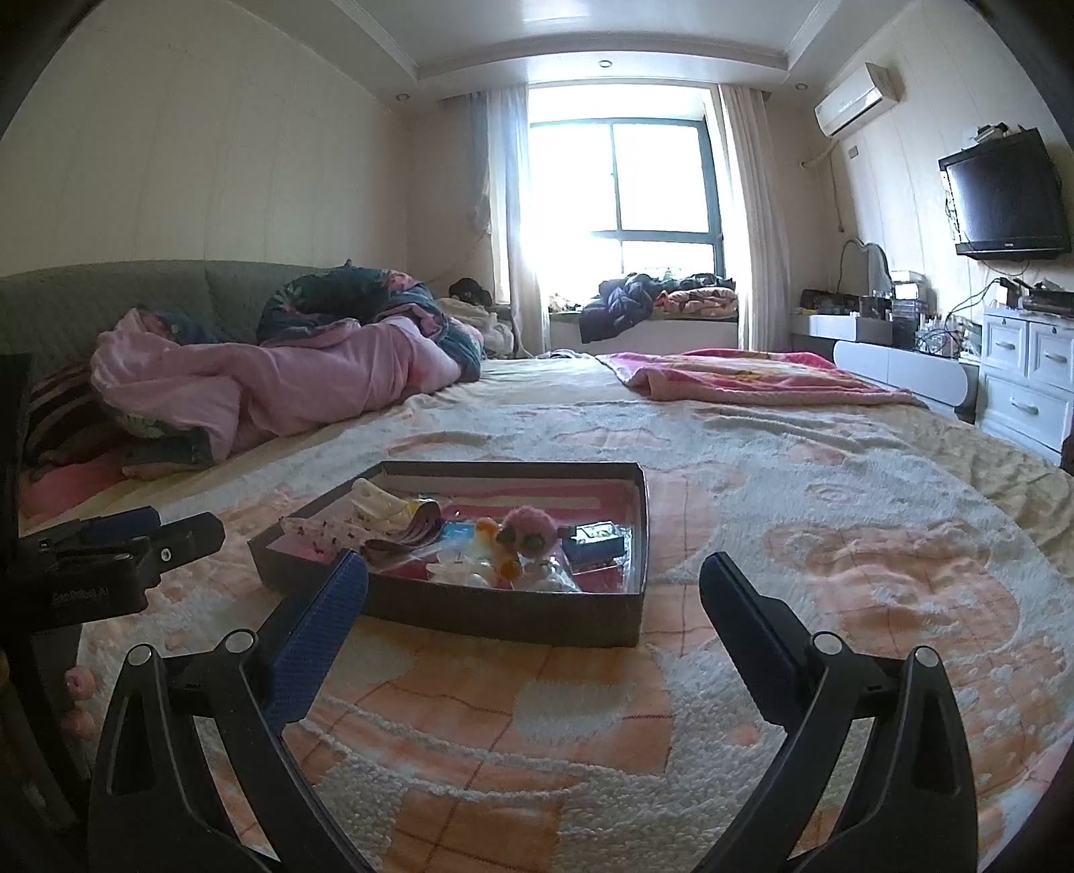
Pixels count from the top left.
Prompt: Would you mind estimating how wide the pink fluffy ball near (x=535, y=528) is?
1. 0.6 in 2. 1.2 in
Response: 2. 1.2 in

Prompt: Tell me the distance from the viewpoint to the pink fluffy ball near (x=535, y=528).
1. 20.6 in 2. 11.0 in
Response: 2. 11.0 in

